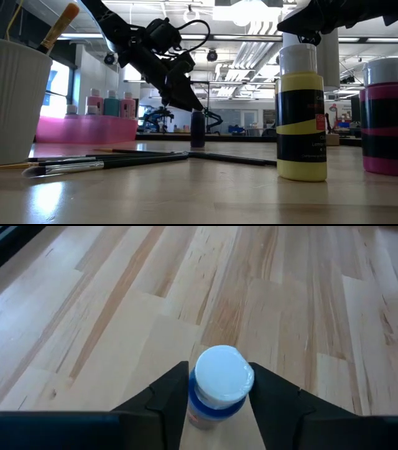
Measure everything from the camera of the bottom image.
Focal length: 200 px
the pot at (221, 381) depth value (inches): 3
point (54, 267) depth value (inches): 9
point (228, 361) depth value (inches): 4
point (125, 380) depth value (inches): 7
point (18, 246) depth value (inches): 9
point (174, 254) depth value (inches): 11
